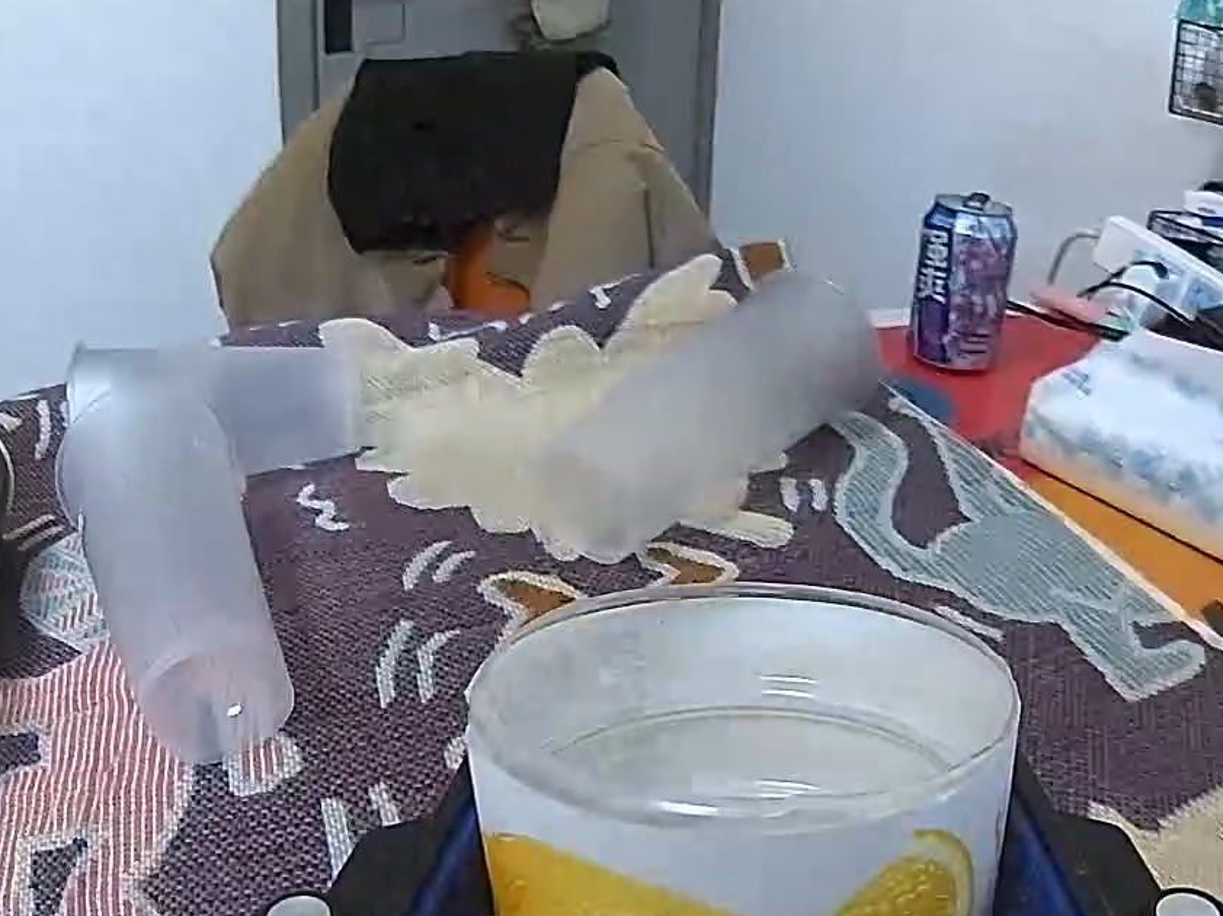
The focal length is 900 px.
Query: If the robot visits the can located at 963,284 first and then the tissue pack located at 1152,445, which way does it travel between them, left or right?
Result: right
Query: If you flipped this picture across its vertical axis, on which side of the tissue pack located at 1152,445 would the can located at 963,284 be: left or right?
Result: right
